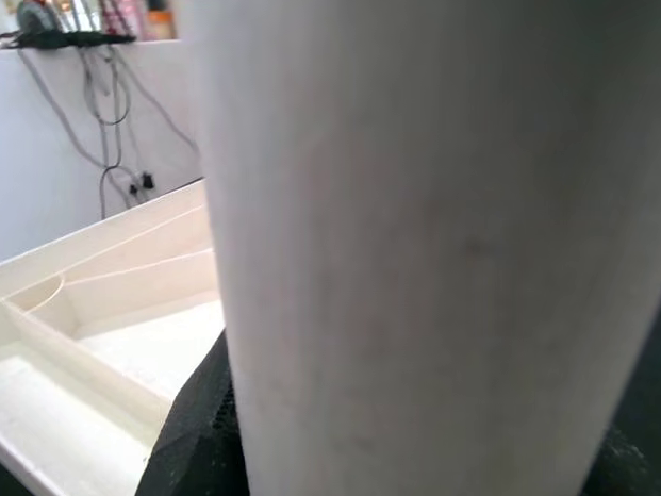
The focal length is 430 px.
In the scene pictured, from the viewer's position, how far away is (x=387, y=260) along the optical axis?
0.047 meters

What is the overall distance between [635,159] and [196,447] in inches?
2.54

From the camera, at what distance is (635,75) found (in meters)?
0.040

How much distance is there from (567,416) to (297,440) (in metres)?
0.037

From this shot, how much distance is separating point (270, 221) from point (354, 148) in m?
0.013

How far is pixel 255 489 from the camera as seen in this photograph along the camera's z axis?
65 mm

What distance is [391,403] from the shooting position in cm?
5.5

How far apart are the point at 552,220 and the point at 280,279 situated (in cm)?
3.1

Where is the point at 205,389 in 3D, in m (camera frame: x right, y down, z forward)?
(-0.020, 0.022, 0.068)

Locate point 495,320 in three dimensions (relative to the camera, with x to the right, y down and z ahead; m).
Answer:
(0.019, 0.008, 0.049)

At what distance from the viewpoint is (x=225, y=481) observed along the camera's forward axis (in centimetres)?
6.1

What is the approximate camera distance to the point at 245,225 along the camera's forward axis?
2.10 inches

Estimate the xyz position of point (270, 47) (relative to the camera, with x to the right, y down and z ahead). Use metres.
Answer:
(-0.006, -0.020, 0.044)

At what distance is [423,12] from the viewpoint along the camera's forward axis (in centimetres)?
3.9

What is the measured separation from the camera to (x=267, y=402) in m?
0.061

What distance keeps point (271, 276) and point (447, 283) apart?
0.021 m

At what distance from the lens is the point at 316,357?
5.5 centimetres

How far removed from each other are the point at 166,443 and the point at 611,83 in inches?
2.80
